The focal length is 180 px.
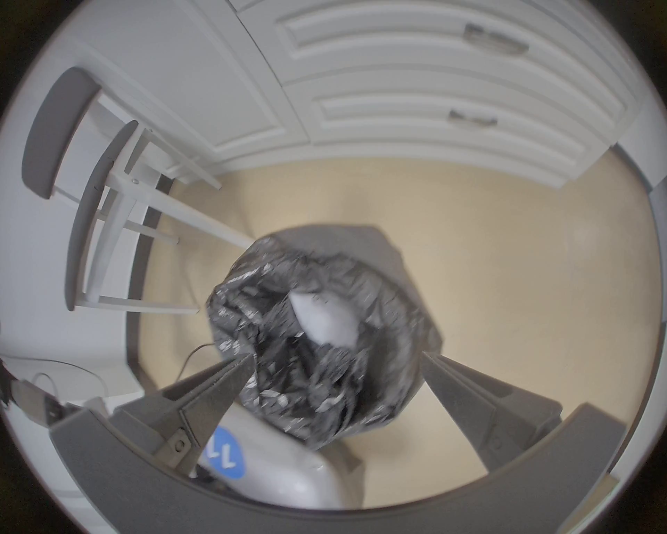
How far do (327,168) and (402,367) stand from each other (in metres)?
0.539

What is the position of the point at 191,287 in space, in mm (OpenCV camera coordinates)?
(-549, 78, 584)

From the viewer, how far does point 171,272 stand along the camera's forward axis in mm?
644

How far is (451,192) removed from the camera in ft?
1.314

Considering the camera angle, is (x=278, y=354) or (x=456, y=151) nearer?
(x=278, y=354)

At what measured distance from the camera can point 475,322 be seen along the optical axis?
0.339 metres

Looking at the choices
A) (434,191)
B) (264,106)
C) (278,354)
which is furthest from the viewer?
(434,191)

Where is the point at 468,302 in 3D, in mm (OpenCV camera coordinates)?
(312, 81, 353)

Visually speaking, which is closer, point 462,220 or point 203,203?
point 462,220

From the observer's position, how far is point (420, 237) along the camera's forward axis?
408mm

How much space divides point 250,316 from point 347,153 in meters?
0.508

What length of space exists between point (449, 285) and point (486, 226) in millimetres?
188

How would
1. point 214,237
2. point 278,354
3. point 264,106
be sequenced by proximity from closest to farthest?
point 278,354 → point 264,106 → point 214,237

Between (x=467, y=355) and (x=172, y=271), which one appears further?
(x=172, y=271)

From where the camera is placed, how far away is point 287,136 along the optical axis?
427 millimetres

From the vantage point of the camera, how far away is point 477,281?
0.354 meters

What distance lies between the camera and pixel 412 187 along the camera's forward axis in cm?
43.1

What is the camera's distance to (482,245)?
1.187 ft

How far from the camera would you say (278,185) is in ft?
1.804

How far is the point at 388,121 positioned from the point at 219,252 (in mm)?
646

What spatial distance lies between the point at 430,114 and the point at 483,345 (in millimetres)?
530

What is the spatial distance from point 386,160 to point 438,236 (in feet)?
0.865

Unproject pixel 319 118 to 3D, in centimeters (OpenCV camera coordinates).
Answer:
(-3.3, -35.7, 35.6)
